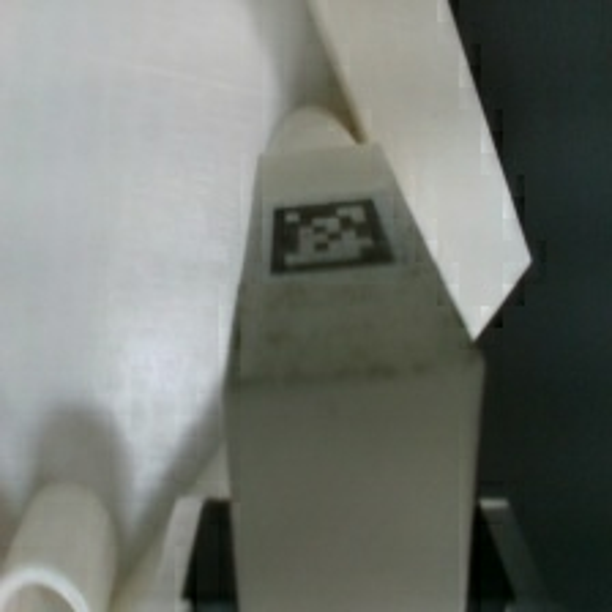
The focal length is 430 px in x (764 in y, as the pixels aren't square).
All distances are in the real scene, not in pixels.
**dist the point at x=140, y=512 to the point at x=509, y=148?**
5.8 inches

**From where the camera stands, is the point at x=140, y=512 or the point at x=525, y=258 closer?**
The point at x=525, y=258

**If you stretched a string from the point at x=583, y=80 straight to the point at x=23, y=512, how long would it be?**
8.3 inches

